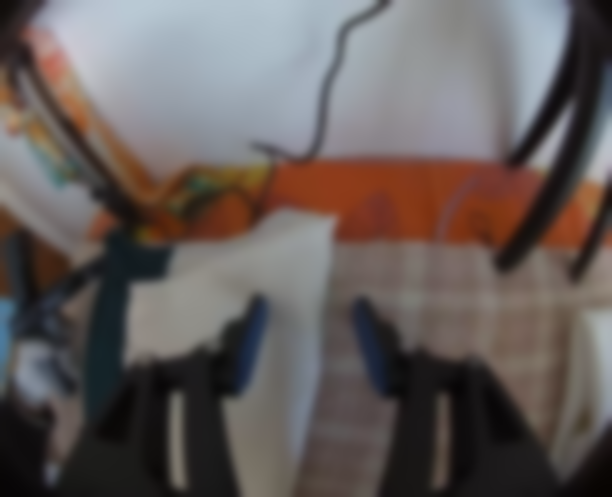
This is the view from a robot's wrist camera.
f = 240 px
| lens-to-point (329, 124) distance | 0.166 metres |
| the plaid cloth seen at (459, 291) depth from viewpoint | 0.112 metres |
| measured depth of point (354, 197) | 0.171 metres |
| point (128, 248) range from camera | 0.211 metres |
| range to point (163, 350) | 0.132 metres |
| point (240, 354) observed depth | 0.073 metres |
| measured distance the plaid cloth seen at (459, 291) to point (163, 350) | 0.195 metres |
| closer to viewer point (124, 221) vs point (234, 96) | point (234, 96) |
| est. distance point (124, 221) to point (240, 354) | 0.287 metres |
